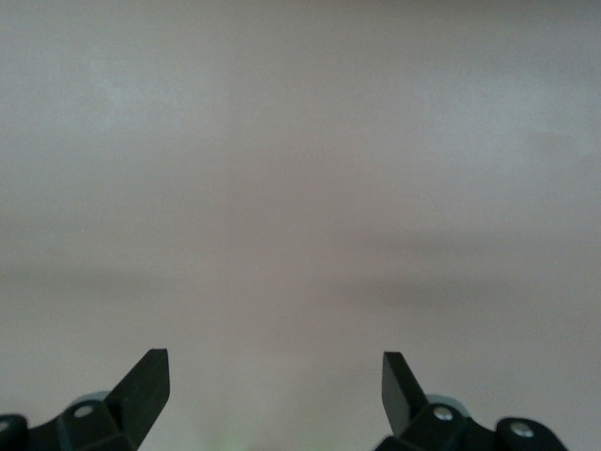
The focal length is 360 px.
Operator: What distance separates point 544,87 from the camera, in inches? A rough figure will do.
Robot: 22 in.
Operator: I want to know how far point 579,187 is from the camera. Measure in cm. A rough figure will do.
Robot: 59 cm.
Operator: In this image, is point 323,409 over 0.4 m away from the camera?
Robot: Yes.
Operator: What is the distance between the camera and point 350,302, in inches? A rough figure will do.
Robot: 24 in.
